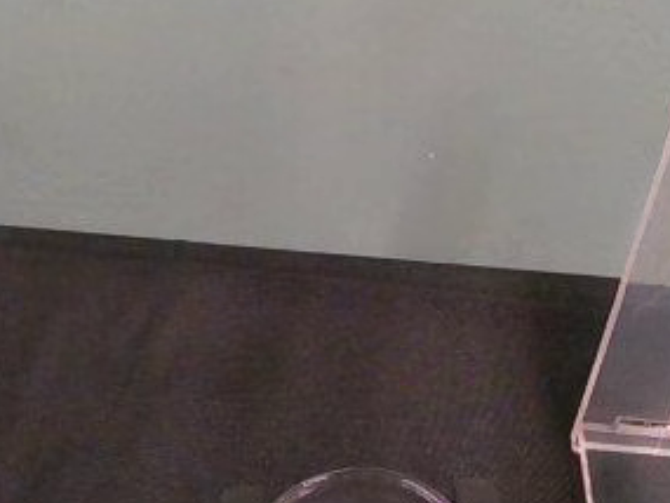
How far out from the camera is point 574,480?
0.238 metres

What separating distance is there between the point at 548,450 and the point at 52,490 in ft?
0.415

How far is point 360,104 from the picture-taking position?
587 mm

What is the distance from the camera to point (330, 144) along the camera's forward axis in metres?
0.611

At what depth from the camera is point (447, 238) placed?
0.664m

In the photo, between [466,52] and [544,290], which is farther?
[466,52]

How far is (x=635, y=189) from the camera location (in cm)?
61.5

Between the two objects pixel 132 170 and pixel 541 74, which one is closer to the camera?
pixel 541 74

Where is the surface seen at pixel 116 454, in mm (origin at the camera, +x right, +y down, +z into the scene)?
(-56, 52, 240)

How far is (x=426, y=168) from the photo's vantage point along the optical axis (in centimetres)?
61.8

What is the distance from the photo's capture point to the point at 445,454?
242mm

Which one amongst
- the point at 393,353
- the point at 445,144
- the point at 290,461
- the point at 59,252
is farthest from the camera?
the point at 445,144

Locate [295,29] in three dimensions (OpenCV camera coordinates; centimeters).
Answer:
(-2.4, -13.4, 55.2)

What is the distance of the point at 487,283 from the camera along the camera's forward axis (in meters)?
0.285

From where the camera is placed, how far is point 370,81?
57.3 cm

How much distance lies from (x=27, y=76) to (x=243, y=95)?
142 mm

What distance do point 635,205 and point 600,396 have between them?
0.416 m

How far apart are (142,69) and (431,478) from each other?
0.413 metres

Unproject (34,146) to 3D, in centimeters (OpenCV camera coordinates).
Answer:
(-20.8, -7.3, 63.4)

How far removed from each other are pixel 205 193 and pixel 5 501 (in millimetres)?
435

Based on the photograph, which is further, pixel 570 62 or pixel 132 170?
pixel 132 170

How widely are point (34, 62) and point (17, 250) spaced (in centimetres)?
33.2

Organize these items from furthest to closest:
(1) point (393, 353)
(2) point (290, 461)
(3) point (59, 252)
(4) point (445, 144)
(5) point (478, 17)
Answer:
1. (4) point (445, 144)
2. (5) point (478, 17)
3. (3) point (59, 252)
4. (1) point (393, 353)
5. (2) point (290, 461)
